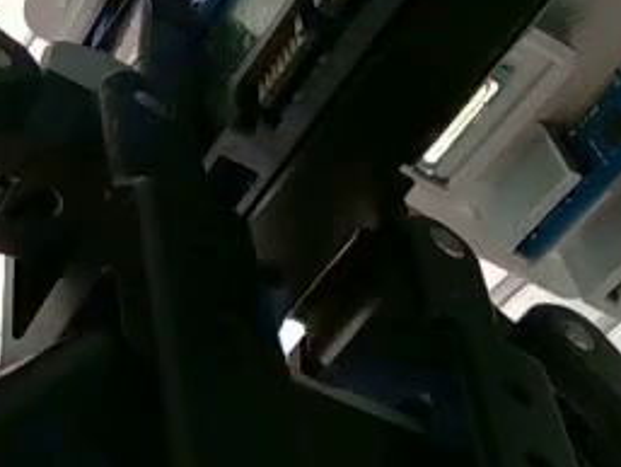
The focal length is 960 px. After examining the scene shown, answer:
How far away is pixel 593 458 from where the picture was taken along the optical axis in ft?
0.373

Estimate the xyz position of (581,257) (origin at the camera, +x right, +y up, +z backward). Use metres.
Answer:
(0.083, -0.007, -0.314)

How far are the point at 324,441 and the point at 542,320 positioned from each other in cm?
4.5

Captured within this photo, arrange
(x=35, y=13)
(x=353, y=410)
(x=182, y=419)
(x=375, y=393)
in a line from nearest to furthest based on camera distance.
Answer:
(x=182, y=419) → (x=353, y=410) → (x=375, y=393) → (x=35, y=13)

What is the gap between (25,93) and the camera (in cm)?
10.5

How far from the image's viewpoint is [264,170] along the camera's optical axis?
0.399 feet

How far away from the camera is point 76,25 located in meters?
0.243

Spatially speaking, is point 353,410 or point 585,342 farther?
point 585,342

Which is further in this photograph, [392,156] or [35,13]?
[35,13]

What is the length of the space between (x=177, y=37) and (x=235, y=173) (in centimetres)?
3.4

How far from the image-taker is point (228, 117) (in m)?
0.122

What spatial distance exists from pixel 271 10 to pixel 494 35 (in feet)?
0.098

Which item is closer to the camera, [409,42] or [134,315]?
[134,315]

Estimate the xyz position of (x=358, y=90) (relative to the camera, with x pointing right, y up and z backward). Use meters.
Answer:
(0.006, 0.017, -0.116)

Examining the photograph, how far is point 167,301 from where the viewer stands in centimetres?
8.3

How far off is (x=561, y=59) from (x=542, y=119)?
0.091 feet

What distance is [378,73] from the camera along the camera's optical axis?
0.115m

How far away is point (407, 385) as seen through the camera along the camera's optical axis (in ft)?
0.369

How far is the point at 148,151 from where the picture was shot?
10.4 cm

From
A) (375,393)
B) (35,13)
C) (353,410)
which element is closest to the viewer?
(353,410)

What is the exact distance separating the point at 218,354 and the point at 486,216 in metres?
0.228

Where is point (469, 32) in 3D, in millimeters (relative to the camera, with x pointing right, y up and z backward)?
(18, 23, -112)

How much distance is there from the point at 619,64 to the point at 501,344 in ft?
0.643
